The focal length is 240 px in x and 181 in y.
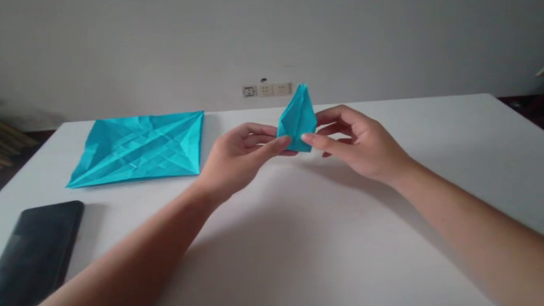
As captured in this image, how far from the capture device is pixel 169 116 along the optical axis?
0.486 metres

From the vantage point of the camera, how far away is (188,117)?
48.2cm

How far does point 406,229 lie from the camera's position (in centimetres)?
29.0

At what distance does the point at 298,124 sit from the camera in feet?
0.953

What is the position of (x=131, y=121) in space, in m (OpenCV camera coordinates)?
(-0.277, -0.082, 0.473)

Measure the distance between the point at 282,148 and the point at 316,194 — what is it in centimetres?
10.1

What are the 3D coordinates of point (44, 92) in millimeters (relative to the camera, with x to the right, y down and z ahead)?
(-1191, -416, 1256)

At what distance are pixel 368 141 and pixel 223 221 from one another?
0.216 m

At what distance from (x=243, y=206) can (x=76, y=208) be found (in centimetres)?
23.6

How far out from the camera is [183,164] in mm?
391

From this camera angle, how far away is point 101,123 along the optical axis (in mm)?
465

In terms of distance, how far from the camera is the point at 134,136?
0.454m

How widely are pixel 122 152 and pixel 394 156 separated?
42.4 centimetres

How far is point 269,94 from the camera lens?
1292 millimetres

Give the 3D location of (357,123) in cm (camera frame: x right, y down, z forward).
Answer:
(9.6, -4.4, 28.2)

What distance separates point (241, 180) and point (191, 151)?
0.179 meters

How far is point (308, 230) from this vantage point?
293mm
